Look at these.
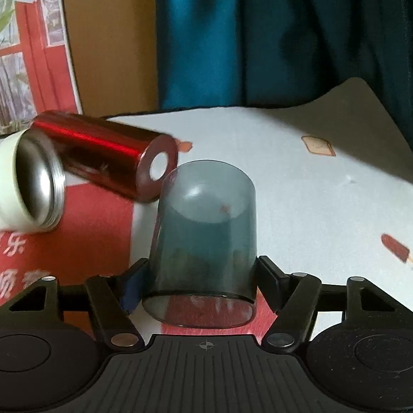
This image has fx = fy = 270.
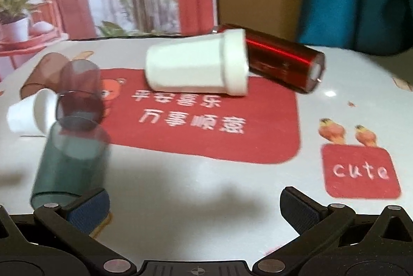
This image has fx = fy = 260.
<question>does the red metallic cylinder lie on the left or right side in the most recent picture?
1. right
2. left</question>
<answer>1. right</answer>
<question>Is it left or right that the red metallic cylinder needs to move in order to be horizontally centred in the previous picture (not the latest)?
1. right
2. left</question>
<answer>1. right</answer>
